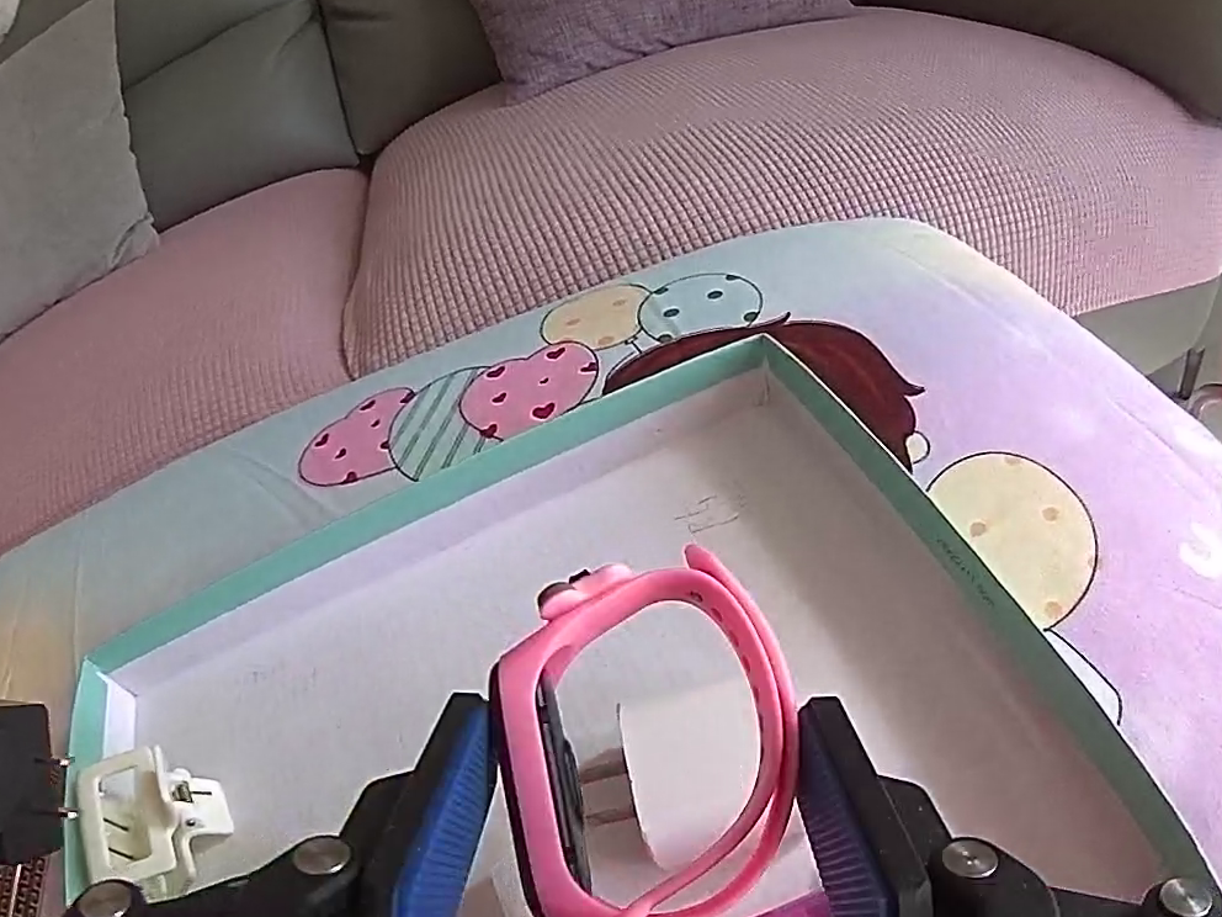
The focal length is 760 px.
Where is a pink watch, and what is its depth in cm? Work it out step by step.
Position in the image: (605, 598)
Endpoints: (506, 779), (797, 712)
Size in pixels = sqrt((797 - 506)**2 + (779 - 712)**2) = 299 px
True size ~ 4.6 cm
Depth = focal length * true size / size in pixels = 760 * 4.6 / 299 = 11.7 cm
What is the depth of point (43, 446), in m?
0.44
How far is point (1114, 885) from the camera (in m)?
0.14
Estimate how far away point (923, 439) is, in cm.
24.9
